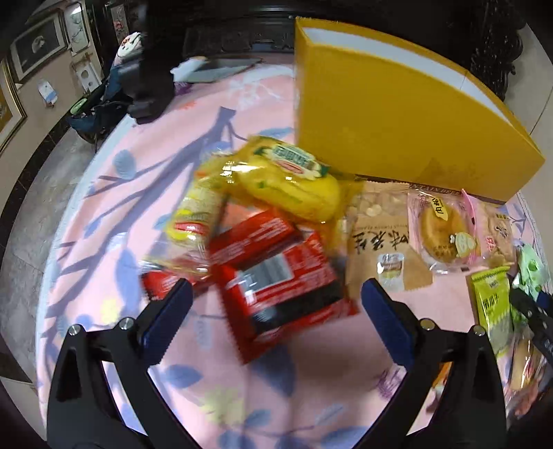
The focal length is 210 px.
I'd like the distance from the camera to the red packet seen at (277, 276). -> 12.1 cm.
What depth would a depth sensor at the camera report for the spot at pixel (332, 81)? -> 10.2 cm.
Is the separation between the spot at pixel (180, 294) and the camera under 6 cm? Return a boolean. -> False
